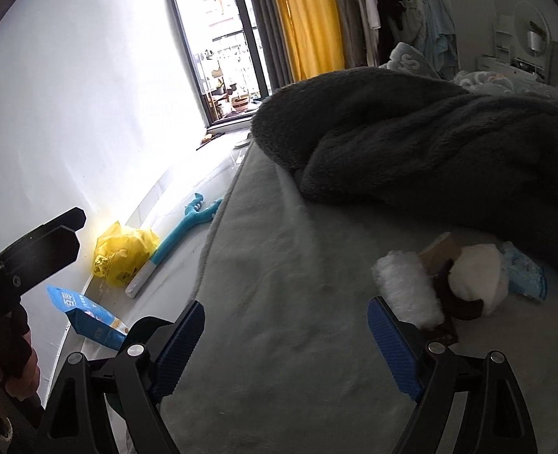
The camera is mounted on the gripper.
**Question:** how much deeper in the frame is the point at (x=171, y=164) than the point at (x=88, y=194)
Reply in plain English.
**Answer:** The extra depth of the point at (x=171, y=164) over the point at (x=88, y=194) is 71.1 cm.

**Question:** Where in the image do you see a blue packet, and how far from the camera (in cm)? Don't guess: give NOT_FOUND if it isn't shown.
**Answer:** (x=89, y=315), 51.0 cm

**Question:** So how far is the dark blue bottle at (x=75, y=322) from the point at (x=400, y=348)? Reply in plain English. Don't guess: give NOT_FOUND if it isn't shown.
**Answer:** NOT_FOUND

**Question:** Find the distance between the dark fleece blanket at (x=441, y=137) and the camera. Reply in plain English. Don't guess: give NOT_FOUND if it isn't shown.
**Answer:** The photo places the dark fleece blanket at (x=441, y=137) at a depth of 18.7 cm.

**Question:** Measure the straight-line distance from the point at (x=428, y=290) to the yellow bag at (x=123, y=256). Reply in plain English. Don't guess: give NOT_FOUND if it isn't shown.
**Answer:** The real-world distance between the point at (x=428, y=290) and the yellow bag at (x=123, y=256) is approximately 102.5 cm.

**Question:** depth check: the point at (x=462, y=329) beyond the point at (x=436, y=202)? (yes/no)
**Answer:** no

